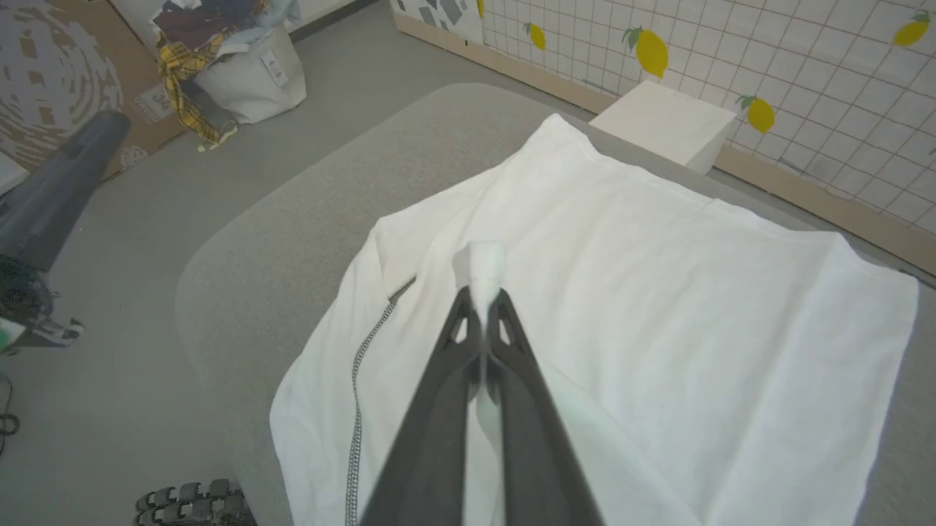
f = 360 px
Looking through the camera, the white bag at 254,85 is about 126 cm away.
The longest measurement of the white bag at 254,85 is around 34 cm.
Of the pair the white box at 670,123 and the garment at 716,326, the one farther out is the white box.
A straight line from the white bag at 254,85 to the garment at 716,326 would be 154 cm long.
